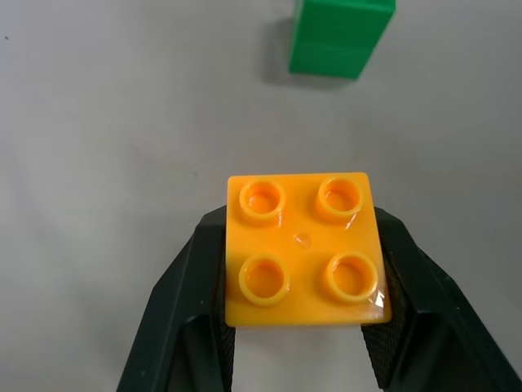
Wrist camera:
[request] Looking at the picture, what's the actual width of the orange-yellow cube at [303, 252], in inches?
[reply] around 1.4 in
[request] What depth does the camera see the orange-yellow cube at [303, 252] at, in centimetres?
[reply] around 7.2 cm
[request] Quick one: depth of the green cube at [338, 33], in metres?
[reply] around 0.133 m
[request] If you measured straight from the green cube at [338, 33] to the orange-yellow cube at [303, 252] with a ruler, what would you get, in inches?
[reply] around 4.1 in
